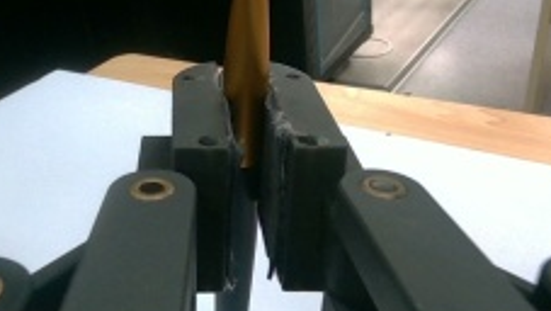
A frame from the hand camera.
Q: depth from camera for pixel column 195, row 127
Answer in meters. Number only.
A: 0.088
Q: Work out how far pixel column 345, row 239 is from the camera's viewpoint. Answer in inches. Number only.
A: 3.0
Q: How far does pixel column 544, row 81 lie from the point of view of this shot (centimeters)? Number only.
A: 157.7
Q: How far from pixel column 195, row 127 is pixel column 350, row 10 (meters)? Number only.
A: 1.968
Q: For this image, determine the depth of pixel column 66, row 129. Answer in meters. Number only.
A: 0.475
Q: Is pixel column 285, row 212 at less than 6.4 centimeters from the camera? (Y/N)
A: N
